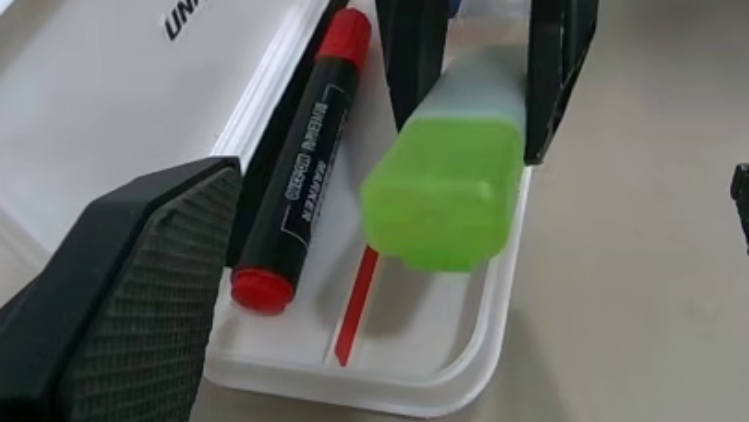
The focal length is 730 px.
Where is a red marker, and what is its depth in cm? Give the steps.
Pixel: (304, 167)
Edges: (280, 153), (331, 169)
Span in the image = sqrt((331 - 280)^2 + (169 - 153)^2) = 53 px
Real span: about 1.6 cm
Distance from the camera = focal length * real span / span in the image = 730 * 1.6 / 53 = 22.0 cm
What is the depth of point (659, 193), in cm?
20.4
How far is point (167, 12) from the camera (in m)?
0.196
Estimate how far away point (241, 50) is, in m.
0.230
